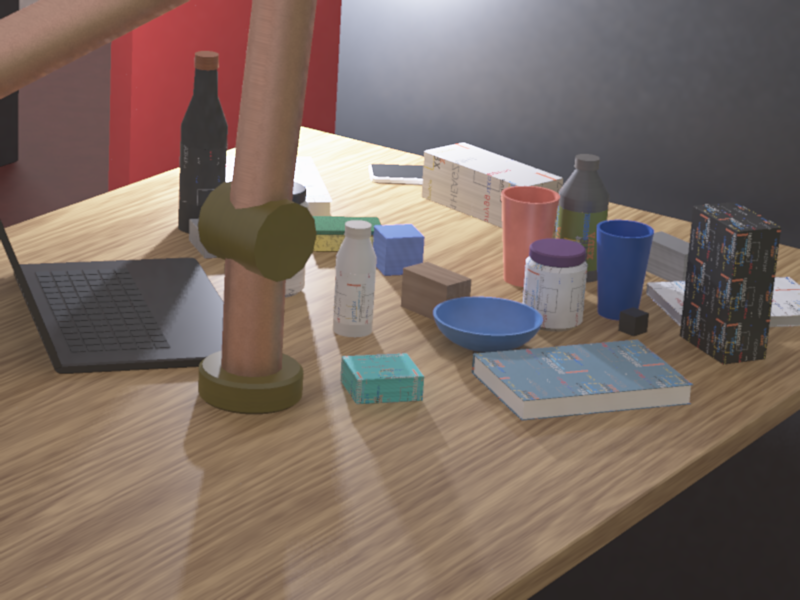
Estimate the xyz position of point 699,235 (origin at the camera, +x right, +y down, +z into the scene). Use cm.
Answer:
(34.7, -7.5, 287.7)

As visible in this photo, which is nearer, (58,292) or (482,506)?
(482,506)

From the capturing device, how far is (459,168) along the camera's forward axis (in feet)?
10.891

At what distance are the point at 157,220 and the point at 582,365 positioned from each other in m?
0.716

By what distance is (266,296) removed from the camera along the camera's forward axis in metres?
2.619

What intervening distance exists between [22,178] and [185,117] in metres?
2.570

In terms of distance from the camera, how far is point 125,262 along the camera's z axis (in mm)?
3033

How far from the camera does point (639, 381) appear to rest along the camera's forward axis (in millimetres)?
2732

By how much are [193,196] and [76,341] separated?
0.442 meters

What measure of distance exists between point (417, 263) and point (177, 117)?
4.011 feet

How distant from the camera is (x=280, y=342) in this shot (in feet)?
8.715

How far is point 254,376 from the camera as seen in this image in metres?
2.647

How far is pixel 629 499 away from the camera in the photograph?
249.3 cm

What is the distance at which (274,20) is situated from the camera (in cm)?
253.0

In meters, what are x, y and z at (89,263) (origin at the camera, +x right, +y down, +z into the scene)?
(-0.377, -0.044, 3.022)

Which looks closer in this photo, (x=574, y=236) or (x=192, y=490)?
(x=192, y=490)

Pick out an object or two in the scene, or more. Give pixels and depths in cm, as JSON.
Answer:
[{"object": "bottle", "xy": [201, 141], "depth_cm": 314.0}, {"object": "box", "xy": [729, 282], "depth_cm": 282.9}]

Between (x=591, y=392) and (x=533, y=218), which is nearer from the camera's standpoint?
(x=591, y=392)
